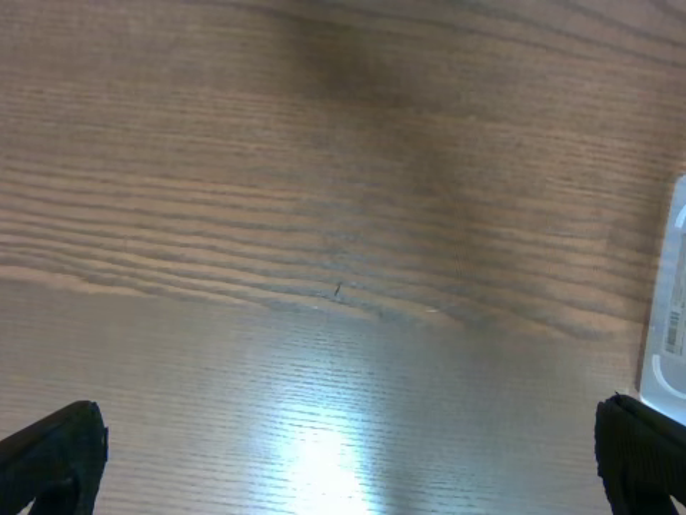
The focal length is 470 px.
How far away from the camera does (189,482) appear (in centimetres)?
33.0

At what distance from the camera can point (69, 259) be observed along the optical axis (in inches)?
12.77

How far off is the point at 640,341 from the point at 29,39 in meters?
0.466

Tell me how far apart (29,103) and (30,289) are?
4.94 inches

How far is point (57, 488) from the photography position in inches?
3.31

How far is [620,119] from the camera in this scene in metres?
0.307

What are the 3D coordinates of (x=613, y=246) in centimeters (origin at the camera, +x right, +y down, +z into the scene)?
(18.8, -0.7, 31.2)

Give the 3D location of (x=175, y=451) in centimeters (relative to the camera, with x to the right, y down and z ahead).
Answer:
(-11.7, 13.6, 32.9)

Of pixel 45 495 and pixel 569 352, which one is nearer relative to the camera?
pixel 45 495

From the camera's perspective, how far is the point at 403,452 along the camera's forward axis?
32.4 centimetres

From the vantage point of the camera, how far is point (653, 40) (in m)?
0.303

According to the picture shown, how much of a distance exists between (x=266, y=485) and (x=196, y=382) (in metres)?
0.088

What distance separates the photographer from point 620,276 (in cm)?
31.3

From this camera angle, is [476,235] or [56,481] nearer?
[56,481]

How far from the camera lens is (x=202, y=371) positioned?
0.326m

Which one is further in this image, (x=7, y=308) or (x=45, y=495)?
(x=7, y=308)

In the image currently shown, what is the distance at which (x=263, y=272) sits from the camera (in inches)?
12.61

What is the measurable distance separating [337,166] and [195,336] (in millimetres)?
152

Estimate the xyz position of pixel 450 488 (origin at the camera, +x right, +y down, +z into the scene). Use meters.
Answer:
(0.077, 0.164, 0.324)

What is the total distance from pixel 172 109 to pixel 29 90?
0.316 ft

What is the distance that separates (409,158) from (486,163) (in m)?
0.053
